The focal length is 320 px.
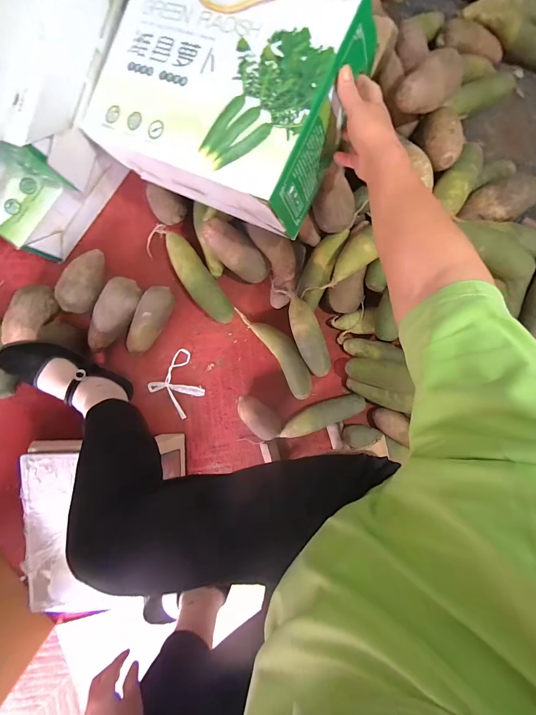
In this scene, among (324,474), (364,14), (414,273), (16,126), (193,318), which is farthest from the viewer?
(193,318)

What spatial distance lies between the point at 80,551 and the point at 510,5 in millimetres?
1171

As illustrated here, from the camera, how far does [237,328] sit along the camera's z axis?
72.9 centimetres

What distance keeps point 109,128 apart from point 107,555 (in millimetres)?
595

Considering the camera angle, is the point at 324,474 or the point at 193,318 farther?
the point at 193,318

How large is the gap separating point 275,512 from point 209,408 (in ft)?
0.931

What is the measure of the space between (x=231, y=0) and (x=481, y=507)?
2.083ft

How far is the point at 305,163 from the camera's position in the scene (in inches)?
16.90

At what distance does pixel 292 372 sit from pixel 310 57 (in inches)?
20.25

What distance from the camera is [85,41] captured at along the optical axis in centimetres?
45.2

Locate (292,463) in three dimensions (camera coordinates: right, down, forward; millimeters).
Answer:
(44, 194, 582)

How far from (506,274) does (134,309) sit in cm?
69.8

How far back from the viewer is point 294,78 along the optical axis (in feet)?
1.289

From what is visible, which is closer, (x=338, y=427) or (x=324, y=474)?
(x=324, y=474)

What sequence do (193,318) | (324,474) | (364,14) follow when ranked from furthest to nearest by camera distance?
(193,318), (324,474), (364,14)

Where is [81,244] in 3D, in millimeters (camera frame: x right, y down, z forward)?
(-417, -253, 710)

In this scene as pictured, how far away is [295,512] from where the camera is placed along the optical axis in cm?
55.6

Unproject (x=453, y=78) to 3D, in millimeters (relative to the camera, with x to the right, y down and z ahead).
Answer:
(291, -436, 498)

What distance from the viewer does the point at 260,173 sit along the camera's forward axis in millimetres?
403

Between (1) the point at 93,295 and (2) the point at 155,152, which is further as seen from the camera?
(1) the point at 93,295

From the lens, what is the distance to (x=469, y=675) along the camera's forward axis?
0.150 m

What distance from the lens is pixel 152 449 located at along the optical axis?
500 millimetres

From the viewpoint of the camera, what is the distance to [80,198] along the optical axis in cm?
60.4
